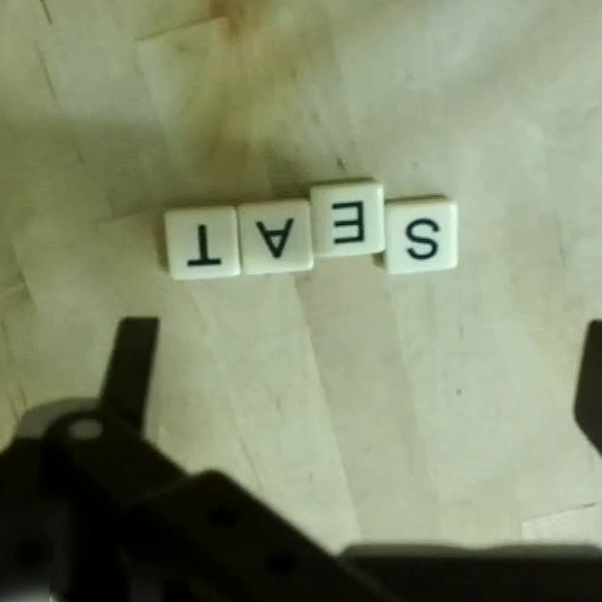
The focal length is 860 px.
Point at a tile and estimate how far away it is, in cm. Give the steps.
Pixel: (275, 222)
Endpoints: (273, 202), (279, 272)
Size in the image = √((279 − 273)² + (272 − 202)²) = 70 px
Real size ≈ 1.9 cm
Depth = focal length × real size ÷ size in the image = 860 × 1.9 ÷ 70 = 23.3 cm
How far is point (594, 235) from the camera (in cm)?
22.8
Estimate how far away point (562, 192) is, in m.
0.224
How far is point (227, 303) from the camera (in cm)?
23.4
